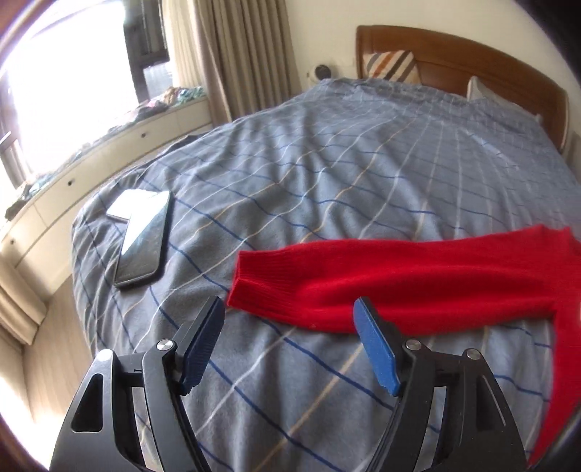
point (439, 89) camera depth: 41 in
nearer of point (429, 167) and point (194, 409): point (194, 409)
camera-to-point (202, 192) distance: 12 in
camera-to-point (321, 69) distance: 58 in
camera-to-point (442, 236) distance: 8 in
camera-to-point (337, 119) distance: 20 in
